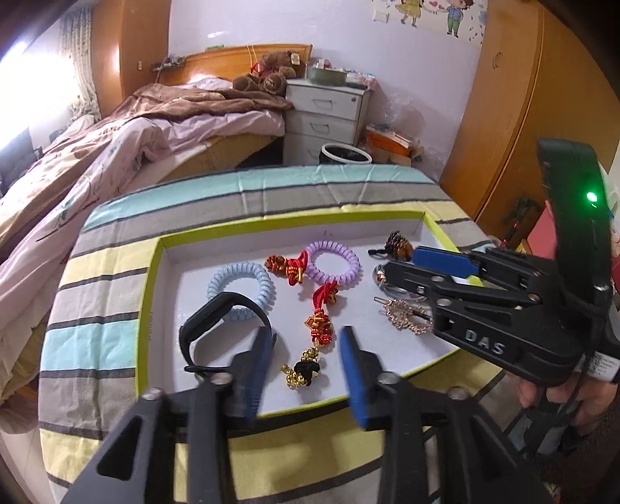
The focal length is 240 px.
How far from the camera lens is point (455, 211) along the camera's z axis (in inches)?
12.68

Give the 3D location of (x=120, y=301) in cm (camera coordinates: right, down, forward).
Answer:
(-17.2, 2.7, 16.8)

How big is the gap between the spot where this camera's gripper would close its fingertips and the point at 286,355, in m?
0.04

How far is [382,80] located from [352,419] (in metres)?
1.66

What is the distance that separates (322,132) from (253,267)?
1.15m

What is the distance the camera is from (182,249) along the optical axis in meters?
0.20

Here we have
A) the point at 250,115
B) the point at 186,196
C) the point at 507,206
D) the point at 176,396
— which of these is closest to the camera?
the point at 176,396

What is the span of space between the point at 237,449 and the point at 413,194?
38.0 centimetres

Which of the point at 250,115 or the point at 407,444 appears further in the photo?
the point at 250,115

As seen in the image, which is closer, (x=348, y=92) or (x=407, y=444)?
(x=407, y=444)

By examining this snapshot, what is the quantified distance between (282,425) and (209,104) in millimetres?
1140

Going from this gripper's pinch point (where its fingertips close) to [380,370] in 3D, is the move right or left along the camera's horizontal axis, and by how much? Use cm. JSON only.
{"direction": "right", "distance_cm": 2.8}

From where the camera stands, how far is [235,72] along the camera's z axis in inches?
48.75

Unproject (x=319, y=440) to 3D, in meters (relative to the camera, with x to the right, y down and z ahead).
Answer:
(0.008, 0.107, 0.124)

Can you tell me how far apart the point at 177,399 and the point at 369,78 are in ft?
5.13

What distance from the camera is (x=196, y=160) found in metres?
0.70

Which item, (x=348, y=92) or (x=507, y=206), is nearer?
(x=507, y=206)

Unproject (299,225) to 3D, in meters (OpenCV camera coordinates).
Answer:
(-0.007, -0.043, 0.217)

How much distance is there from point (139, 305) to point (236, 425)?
0.541ft

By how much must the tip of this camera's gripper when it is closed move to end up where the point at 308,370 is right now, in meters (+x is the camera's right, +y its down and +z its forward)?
(0.001, 0.027, 0.010)

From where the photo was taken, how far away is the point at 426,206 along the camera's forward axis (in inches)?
12.38

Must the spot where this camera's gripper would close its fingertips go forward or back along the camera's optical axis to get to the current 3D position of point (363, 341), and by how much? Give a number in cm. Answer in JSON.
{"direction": "forward", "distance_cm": 4.1}

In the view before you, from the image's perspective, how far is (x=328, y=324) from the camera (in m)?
0.17

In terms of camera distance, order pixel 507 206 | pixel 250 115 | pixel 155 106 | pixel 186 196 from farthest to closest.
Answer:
pixel 155 106, pixel 250 115, pixel 507 206, pixel 186 196

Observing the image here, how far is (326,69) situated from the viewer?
851 millimetres

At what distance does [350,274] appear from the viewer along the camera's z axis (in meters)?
0.20

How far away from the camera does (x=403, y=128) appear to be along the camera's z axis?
4.158 ft
